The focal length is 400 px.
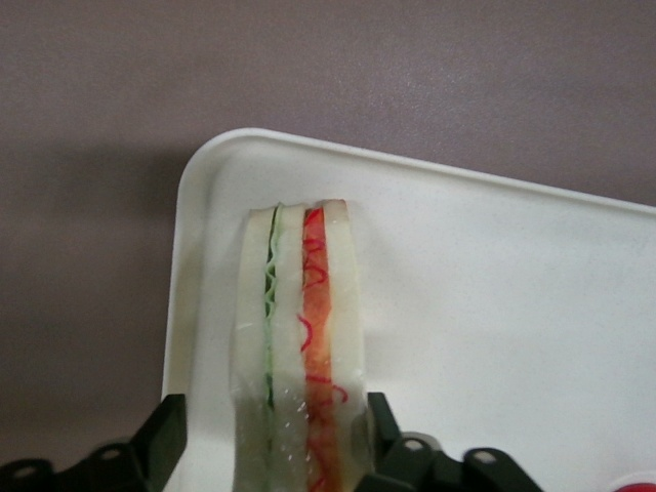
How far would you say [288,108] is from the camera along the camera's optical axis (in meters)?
0.182

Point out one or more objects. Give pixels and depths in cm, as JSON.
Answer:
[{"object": "sandwich", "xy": [297, 338], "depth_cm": 15.3}]

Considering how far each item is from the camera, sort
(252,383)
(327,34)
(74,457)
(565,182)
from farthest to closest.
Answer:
(74,457), (565,182), (327,34), (252,383)

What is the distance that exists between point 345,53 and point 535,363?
191 millimetres

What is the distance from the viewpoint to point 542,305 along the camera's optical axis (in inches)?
8.34

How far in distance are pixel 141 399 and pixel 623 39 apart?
0.982 ft

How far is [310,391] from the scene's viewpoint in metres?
0.143

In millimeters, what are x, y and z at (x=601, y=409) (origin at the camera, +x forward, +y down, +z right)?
(231, 93, 158)

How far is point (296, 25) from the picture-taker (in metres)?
0.173

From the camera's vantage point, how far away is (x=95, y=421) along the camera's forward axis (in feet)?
0.729

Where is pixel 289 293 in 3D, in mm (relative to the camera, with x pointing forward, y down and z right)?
(165, 18, -17)

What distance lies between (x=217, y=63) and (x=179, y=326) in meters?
0.129

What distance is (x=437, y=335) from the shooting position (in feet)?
0.699

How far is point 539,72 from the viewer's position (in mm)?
182

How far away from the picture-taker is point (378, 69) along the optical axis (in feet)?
0.587

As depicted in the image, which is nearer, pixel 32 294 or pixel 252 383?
pixel 252 383

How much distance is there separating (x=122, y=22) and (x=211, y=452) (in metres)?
0.222
